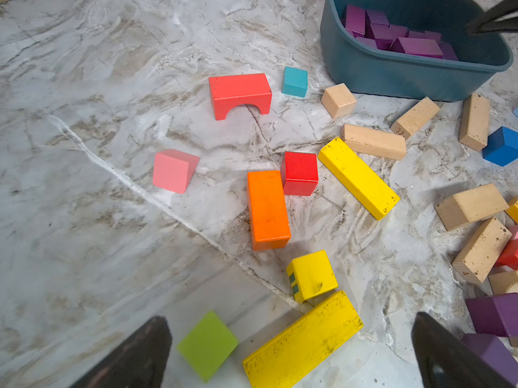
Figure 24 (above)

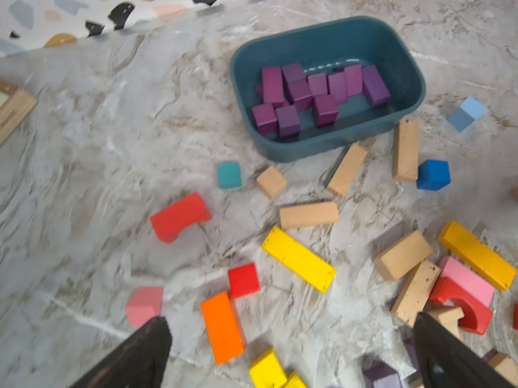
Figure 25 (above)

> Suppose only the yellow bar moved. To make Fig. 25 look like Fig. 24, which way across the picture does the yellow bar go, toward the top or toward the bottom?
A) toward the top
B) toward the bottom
A
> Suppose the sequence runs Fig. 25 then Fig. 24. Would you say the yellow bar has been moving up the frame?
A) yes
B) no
A
